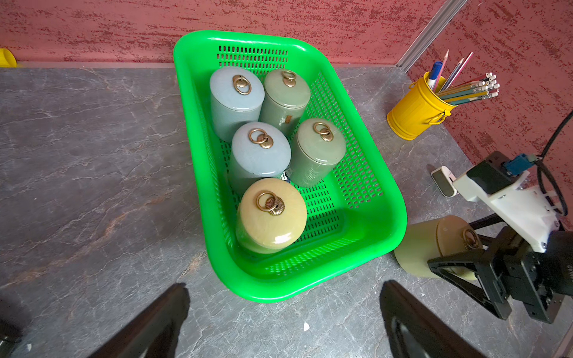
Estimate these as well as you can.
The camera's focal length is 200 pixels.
### From the camera's view, which side of the tea canister at (434, 245) should I push, right or left, to slide it toward the tan canister at (271, 217)?
(A) right
(B) left
(A) right

### For the tea canister at (434, 245) to be deleted by the crop, which half of the frame should be trimmed off, left or right?
(A) left
(B) right
(B) right

